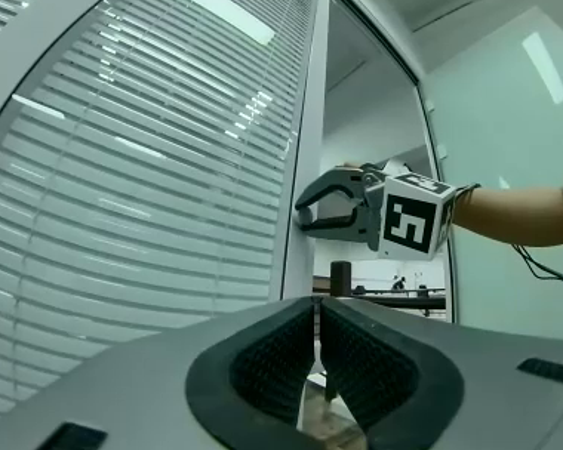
How far would I have to move to get from the blinds at pixel (108, 213) to the spot at pixel (457, 111) in a straight line? roughly 139.8 centimetres
In this picture, how far from the camera is the spot at pixel (415, 154)? roughly 164.1 centimetres
the blinds at pixel (108, 213) or the spot at pixel (166, 120) nearer to camera the blinds at pixel (108, 213)
